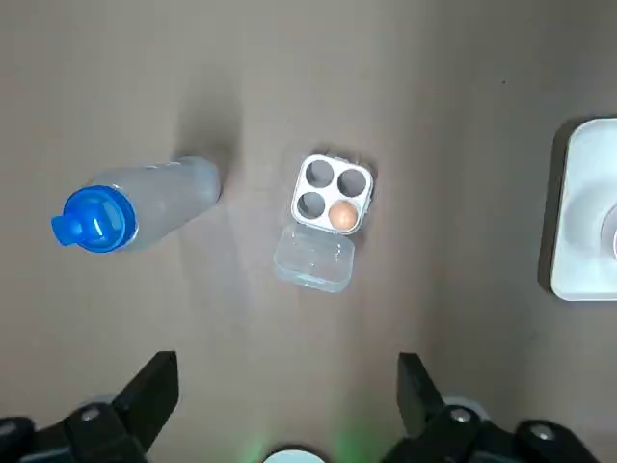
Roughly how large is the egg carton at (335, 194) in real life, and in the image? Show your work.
True size ≈ 10.5 cm
Opposite edges: (296, 185), (368, 203)
Size in the image = sqrt((368 - 296)^2 + (203 - 185)^2) = 74 px
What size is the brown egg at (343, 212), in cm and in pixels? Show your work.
True size ≈ 4.2 cm
Opposite edges: (343, 201), (343, 231)
Size in the image = 231 - 201 = 30 px
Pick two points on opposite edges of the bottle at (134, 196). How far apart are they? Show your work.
True size ≈ 8.5 cm
Opposite edges: (129, 168), (143, 247)
Size in the image = sqrt((143 - 129)^2 + (247 - 168)^2) = 80 px
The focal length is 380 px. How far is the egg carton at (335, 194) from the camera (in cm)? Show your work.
Depth = focal length * true size / size in the image = 380 * 10.5 / 74 = 53.9 cm
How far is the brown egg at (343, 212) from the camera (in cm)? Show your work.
Depth = focal length * true size / size in the image = 380 * 4.2 / 30 = 53.2 cm
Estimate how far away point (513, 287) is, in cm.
57.8
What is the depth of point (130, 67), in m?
0.535
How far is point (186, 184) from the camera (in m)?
0.466
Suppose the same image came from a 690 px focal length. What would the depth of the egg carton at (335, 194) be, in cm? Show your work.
Depth = focal length * true size / size in the image = 690 * 10.5 / 74 = 97.9 cm
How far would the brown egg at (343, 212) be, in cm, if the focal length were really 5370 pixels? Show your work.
Depth = focal length * true size / size in the image = 5370 * 4.2 / 30 = 751.8 cm
